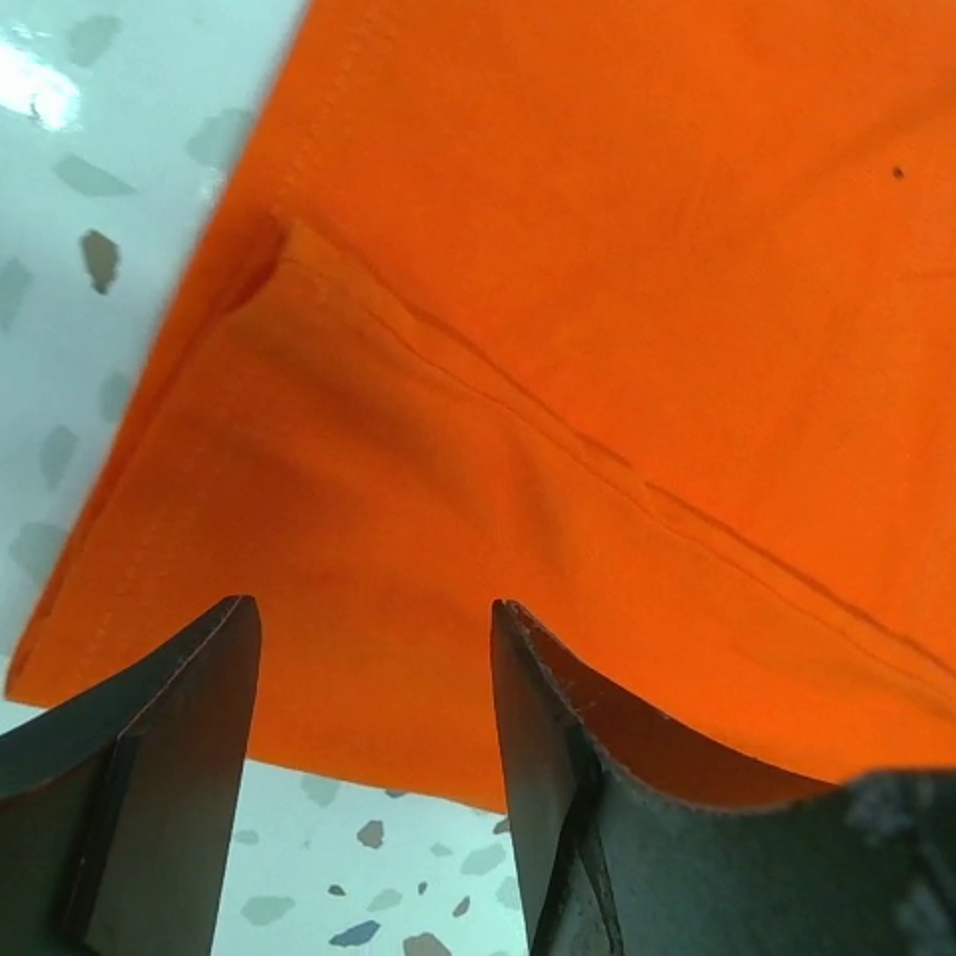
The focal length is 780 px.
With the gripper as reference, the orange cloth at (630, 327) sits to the right.
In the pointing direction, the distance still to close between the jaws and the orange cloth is 8.8 cm.
